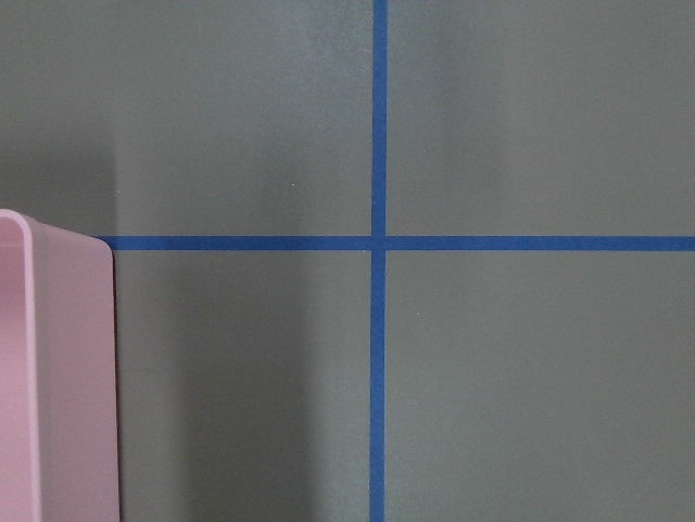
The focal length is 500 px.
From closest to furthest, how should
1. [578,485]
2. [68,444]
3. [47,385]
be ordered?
[47,385], [68,444], [578,485]

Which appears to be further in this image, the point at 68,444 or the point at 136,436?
the point at 136,436

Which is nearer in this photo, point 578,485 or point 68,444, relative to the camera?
point 68,444

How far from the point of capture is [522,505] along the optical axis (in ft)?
1.141

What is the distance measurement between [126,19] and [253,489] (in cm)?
34.8

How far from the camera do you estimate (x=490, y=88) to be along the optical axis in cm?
35.2

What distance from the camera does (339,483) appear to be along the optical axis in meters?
0.352

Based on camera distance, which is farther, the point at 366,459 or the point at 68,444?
the point at 366,459

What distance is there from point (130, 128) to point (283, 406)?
0.226 m

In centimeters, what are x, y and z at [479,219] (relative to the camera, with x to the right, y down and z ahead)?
(9.1, -2.8, 35.1)

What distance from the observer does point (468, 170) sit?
35.2cm

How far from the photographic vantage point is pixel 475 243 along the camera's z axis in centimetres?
35.1

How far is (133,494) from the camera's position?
0.356m

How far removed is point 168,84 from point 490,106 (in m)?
0.229

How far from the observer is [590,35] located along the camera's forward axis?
0.350m

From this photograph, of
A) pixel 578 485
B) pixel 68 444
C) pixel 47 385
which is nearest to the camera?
pixel 47 385

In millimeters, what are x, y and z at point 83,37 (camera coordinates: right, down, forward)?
(-192, -160, 362)

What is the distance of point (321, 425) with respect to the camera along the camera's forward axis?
0.353 m

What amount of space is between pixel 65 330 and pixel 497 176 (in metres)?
0.290

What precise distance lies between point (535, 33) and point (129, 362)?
1.210ft

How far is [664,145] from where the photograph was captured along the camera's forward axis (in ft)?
1.140

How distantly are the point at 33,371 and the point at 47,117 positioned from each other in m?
0.201

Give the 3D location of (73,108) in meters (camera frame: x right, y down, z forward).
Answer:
(-0.199, -0.109, 0.361)
